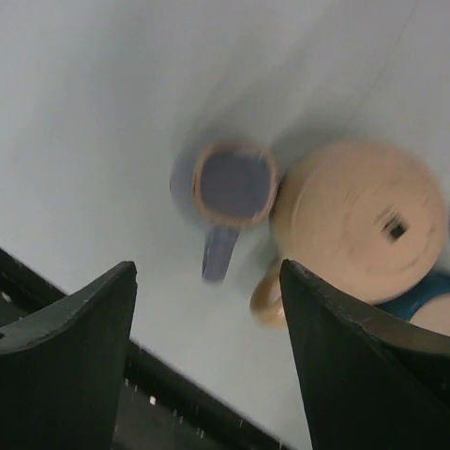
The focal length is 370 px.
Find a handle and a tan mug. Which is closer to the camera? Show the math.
Handle: at (265, 302), depth ≈ 23.4 cm
Tan mug: at (359, 213), depth ≈ 18.2 cm
Depths: 18.2 < 23.4
Closer: tan mug
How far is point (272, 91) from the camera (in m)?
0.258
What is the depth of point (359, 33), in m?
0.258
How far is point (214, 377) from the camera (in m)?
0.282
